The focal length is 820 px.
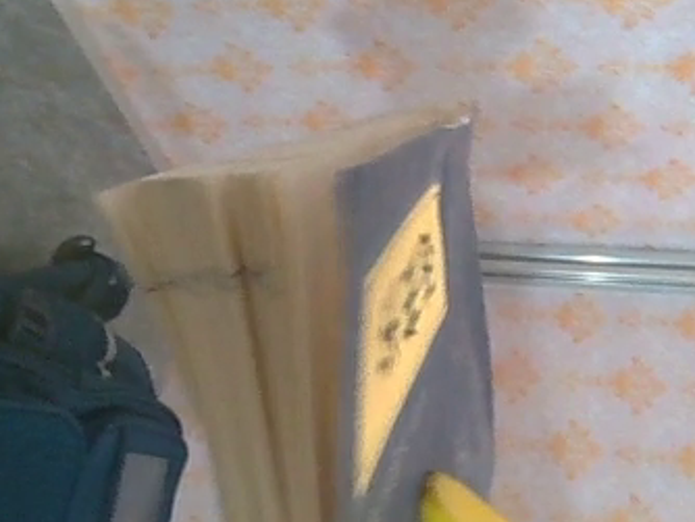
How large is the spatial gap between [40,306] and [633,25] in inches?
17.85

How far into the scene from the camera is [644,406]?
0.799 m

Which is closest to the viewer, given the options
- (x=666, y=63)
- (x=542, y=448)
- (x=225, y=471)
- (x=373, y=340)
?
(x=225, y=471)

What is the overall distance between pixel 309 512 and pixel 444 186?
9.5 centimetres

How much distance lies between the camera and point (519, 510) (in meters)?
0.768

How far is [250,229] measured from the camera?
0.278 ft

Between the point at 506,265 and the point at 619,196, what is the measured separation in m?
0.143

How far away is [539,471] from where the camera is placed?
2.574 feet

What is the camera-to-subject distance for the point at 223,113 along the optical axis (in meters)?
0.766

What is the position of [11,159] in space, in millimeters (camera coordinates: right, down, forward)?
(-230, -69, 563)

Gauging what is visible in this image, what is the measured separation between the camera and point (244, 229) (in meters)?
0.085

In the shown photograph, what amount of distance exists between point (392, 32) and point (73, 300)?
1.034 feet

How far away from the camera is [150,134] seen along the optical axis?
0.769 m

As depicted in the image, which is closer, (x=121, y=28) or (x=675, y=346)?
(x=121, y=28)

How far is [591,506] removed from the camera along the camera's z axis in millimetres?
759

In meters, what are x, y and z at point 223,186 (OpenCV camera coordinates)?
(-0.013, -0.008, 0.084)

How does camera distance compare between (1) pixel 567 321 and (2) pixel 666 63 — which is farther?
(1) pixel 567 321

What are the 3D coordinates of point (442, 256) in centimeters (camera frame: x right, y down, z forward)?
(2.0, -0.1, 17.3)

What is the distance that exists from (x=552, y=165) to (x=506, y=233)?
0.419ft

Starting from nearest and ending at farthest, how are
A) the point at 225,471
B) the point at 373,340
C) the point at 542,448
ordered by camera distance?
the point at 225,471 → the point at 373,340 → the point at 542,448

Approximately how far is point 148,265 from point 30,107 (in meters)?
0.543

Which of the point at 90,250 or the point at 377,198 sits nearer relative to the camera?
the point at 377,198

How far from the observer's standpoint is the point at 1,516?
364 millimetres
